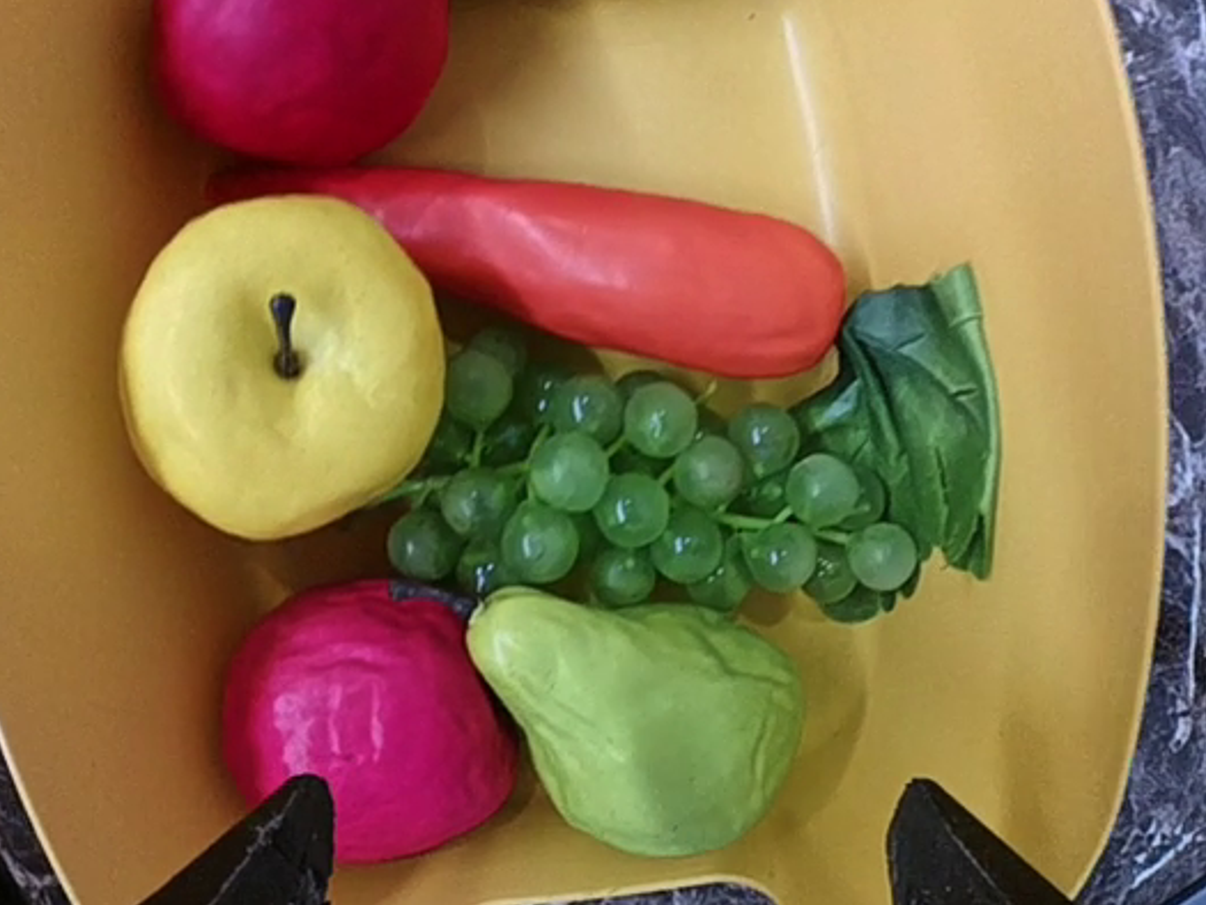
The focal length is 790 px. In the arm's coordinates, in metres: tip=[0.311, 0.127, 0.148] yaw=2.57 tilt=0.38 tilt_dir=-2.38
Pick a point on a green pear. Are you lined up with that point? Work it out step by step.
Green pear: pixel (660, 713)
Spot straight below the gripper: (582, 646)
Offset right in the image ≈ 0.017 m
Offset up in the image ≈ -0.015 m
Image right, in the arm's axes = (cos(yaw), sin(yaw)) = (cos(2.57), sin(2.57)) = (-0.841, 0.541)
Image up, in the arm's axes = (-sin(yaw), cos(yaw)) = (-0.541, -0.841)
Move = offset right · image right + offset up · image up = 0.017 · (-0.841, 0.541) + (-0.015) · (-0.541, -0.841) = (-0.006, 0.022) m
Target = tip + move = (0.311, 0.127) + (-0.006, 0.022) = (0.305, 0.149) m
Distance to move = √((-0.006)² + 0.022²) = 0.023 m
Lined up (within 0.02 m)? 0.023 ≥ 0.02, so no
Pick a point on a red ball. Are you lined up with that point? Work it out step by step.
Red ball: pixel (302, 3)
Spot straight below the gripper: (582, 646)
Offset right in the image ≈ -0.058 m
Offset up in the image ≈ 0.136 m
Image right, in the arm's axes = (cos(yaw), sin(yaw)) = (cos(2.57), sin(2.57)) = (-0.841, 0.541)
Image up, in the arm's axes = (-sin(yaw), cos(yaw)) = (-0.541, -0.841)
Move = offset right · image right + offset up · image up = -0.058 · (-0.841, 0.541) + 0.136 · (-0.541, -0.841) = (-0.025, -0.146) m
Target = tip + move = (0.311, 0.127) + (-0.025, -0.146) = (0.286, -0.019) m
Distance to move = √((-0.025)² + (-0.146)²) = 0.148 m
Lined up (within 0.02 m)? 0.148 ≥ 0.02, so no
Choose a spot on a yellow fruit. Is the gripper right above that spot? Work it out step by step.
Yellow fruit: pixel (267, 451)
Spot straight below the gripper: (582, 646)
Offset right in the image ≈ -0.061 m
Offset up in the image ≈ 0.044 m
Image right, in the arm's axes = (cos(yaw), sin(yaw)) = (cos(2.57), sin(2.57)) = (-0.841, 0.541)
Image up, in the arm's axes = (-sin(yaw), cos(yaw)) = (-0.541, -0.841)
Move = offset right · image right + offset up · image up = -0.061 · (-0.841, 0.541) + 0.044 · (-0.541, -0.841) = (0.027, -0.070) m
Target = tip + move = (0.311, 0.127) + (0.027, -0.070) = (0.338, 0.057) m
Distance to move = √(0.027² + (-0.070)²) = 0.075 m
Lined up (within 0.02 m)? 0.075 ≥ 0.02, so no
